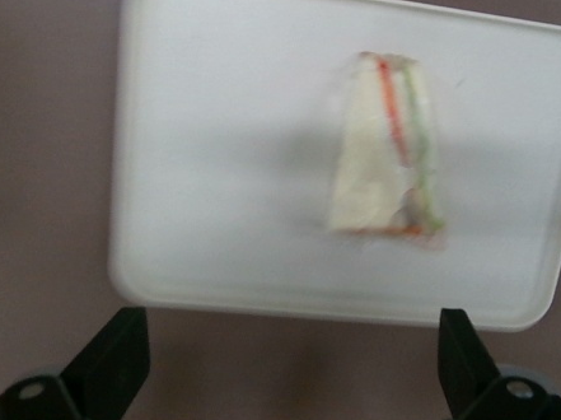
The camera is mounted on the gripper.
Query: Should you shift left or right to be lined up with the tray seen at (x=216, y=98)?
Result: left
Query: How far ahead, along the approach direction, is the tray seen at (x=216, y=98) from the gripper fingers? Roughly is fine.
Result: 23 cm
